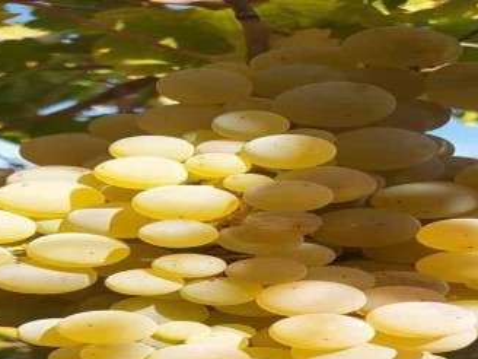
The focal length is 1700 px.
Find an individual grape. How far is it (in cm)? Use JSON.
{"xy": [335, 104], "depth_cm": 36.5}
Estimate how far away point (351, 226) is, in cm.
35.9
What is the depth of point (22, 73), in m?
0.519
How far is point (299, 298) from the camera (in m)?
0.339
